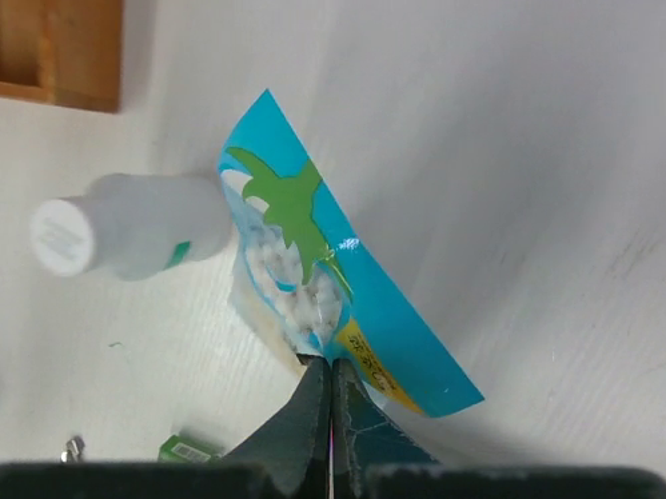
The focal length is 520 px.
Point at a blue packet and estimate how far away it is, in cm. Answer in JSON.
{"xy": [337, 304], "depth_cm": 13.4}
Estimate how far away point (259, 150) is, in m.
0.127
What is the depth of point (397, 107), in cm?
24.2
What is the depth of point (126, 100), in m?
0.274
